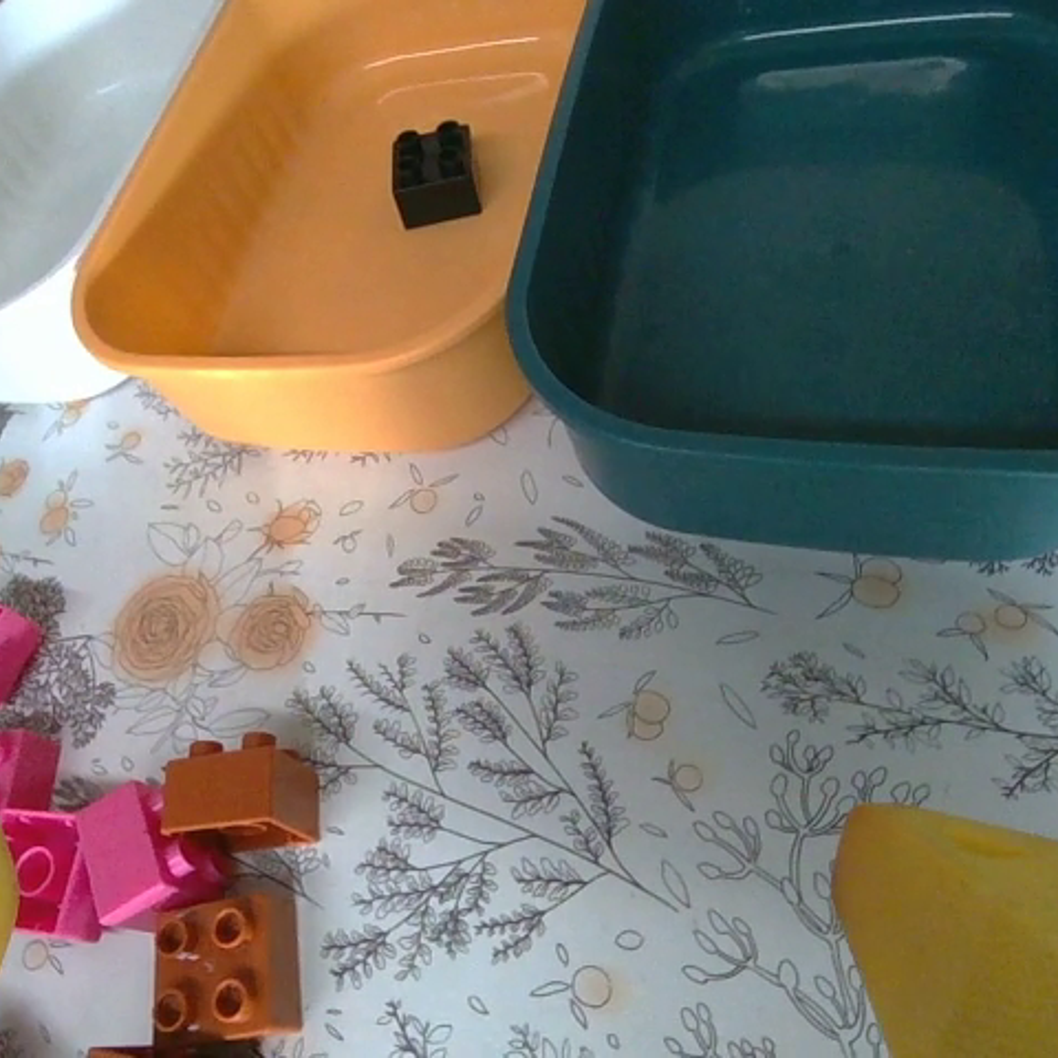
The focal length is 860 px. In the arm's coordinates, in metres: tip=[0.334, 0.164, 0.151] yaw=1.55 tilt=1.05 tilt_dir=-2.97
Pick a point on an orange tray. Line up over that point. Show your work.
Orange tray: at (300, 252)
Spot straight below the gripper: (603, 977)
Offset right in the image ≈ -0.088 m
Offset up in the image ≈ 0.273 m
Image right, in the arm's axes = (cos(yaw), sin(yaw)) = (cos(1.55), sin(1.55)) = (0.021, 1.000)
Image up, in the arm's axes = (-sin(yaw), cos(yaw)) = (-1.000, 0.021)
Move = offset right × image right + offset up × image up = -0.088 × (0.021, 1.000) + 0.273 × (-1.000, 0.021) = (-0.275, -0.082) m
Goal = tip + move = (0.334, 0.164) + (-0.275, -0.082) = (0.059, 0.082) m
Distance to move = √((-0.275)² + (-0.082)²) = 0.287 m
Lined up before the move (within 0.02 m)? 0.287 ≥ 0.02, so no
